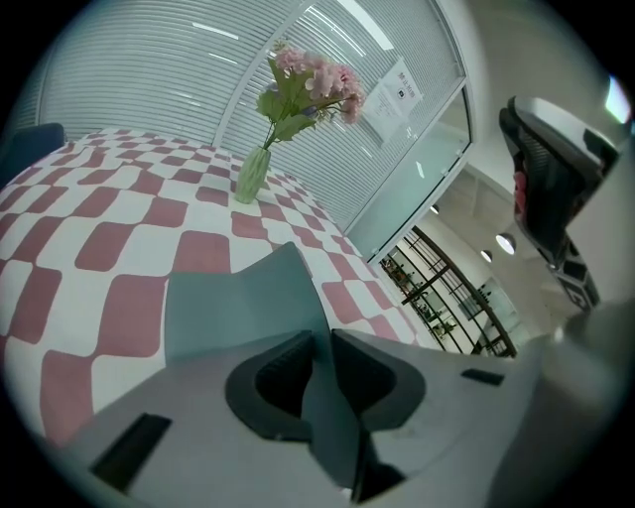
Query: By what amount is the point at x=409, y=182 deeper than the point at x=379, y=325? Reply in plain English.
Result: With the point at x=379, y=325 set to zero depth, the point at x=409, y=182 sits at 0.987 m.
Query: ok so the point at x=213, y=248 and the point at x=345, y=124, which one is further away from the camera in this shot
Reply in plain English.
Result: Of the two, the point at x=213, y=248 and the point at x=345, y=124, the farther is the point at x=345, y=124.
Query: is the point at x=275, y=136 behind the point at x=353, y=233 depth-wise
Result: No
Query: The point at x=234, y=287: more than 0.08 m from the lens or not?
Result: Yes
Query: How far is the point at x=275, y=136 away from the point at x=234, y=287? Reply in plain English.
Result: The straight-line distance between the point at x=275, y=136 and the point at x=234, y=287 is 0.268 m.
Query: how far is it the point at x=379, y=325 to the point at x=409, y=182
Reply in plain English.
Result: The estimated distance from the point at x=409, y=182 to the point at x=379, y=325 is 1.524 m.
